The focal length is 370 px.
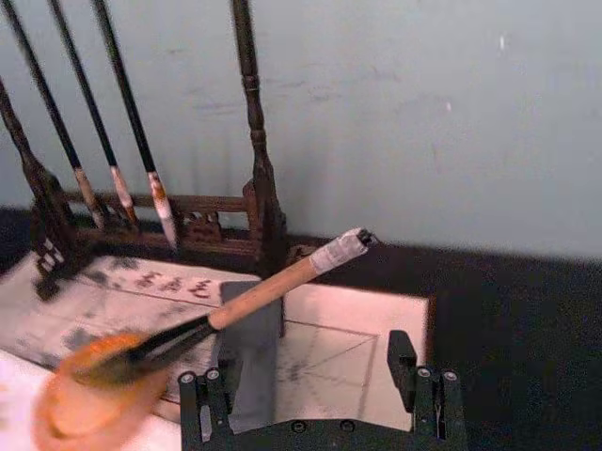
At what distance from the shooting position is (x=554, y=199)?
14.05 inches

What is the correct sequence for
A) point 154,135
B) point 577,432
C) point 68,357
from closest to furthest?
point 577,432, point 68,357, point 154,135

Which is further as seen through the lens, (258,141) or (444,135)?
(444,135)

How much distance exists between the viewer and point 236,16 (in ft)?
0.805

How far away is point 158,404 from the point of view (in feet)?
0.917

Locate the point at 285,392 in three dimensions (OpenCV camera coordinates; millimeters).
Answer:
(-10, 125, 277)

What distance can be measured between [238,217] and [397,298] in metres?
0.231

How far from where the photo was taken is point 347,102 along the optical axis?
368 millimetres

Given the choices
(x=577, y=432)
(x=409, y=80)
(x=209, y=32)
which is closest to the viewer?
(x=577, y=432)

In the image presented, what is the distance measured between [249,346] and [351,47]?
275mm

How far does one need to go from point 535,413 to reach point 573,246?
8.08 inches

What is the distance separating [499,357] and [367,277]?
13.8 cm

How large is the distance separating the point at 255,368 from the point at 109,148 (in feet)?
0.762

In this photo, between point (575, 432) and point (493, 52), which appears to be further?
point (493, 52)

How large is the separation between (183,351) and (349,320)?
0.484 ft

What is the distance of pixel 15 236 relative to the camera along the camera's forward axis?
0.547m

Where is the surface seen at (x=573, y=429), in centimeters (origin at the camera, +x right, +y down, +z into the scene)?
(17.8, 13.3, 23.9)

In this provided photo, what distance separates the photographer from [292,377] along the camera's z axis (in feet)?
0.943

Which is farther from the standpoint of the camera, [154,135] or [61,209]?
[154,135]

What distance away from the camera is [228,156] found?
0.447m

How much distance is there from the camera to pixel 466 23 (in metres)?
0.303

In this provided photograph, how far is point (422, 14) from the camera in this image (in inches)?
12.18

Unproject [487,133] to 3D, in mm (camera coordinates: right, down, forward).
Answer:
(176, -86, 343)
